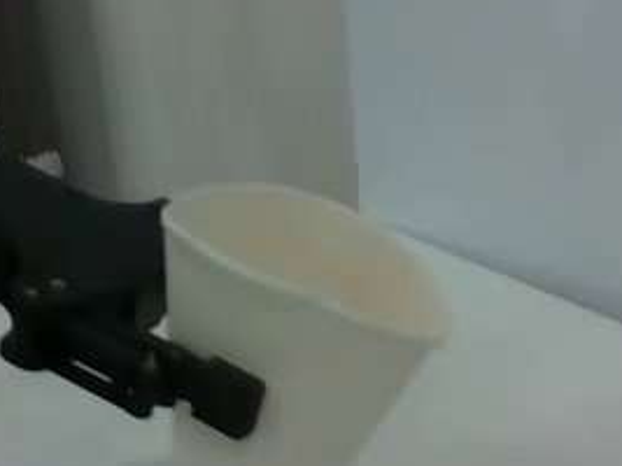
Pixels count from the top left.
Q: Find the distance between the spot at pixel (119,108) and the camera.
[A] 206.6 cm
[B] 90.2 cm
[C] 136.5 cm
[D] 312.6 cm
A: [A] 206.6 cm
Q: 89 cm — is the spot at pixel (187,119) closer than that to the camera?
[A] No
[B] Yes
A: [A] No
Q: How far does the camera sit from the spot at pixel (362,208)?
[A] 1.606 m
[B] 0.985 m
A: [B] 0.985 m
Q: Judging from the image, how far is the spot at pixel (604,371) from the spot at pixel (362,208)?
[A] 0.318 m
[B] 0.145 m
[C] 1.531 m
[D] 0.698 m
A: [A] 0.318 m
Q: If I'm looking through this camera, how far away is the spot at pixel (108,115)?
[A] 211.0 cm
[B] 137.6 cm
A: [A] 211.0 cm
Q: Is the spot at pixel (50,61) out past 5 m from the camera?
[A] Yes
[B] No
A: [B] No
